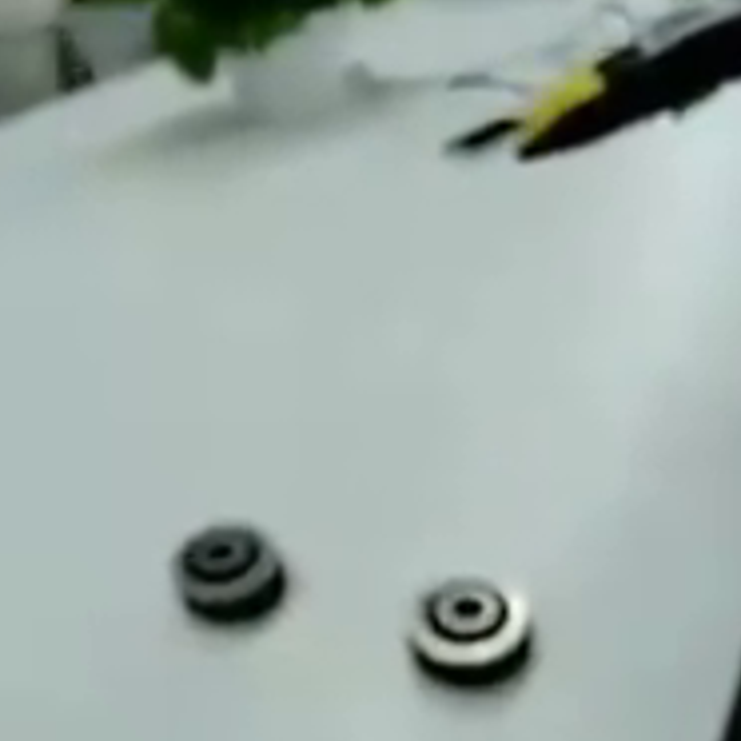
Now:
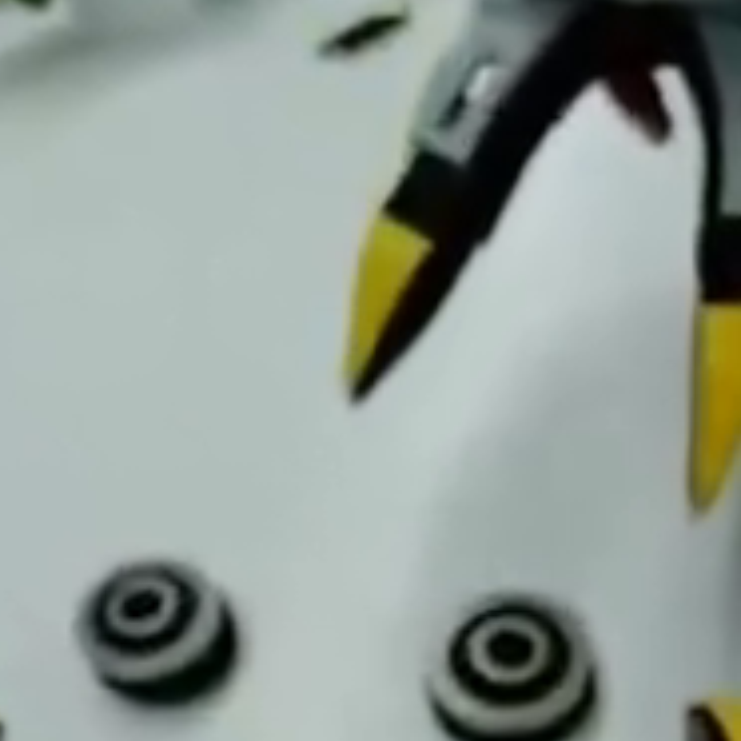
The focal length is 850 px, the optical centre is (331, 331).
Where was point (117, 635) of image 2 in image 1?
[200, 570]
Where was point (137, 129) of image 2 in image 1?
[279, 204]
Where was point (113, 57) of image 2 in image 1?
[267, 135]
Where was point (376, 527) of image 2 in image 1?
[405, 526]
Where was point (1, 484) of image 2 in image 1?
[133, 469]
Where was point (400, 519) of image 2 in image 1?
[424, 522]
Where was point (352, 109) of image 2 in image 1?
[463, 203]
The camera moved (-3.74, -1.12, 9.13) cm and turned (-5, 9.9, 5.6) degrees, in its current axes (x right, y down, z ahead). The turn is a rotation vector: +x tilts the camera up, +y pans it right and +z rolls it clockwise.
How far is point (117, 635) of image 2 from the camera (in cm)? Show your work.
Match in image 1: (200, 570)
Lens distortion: too large to triangulate
Depth ≈ 21.3 cm
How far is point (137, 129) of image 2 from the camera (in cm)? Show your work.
Match in image 1: (279, 204)
Lens distortion: too large to triangulate
Depth ≈ 60.0 cm
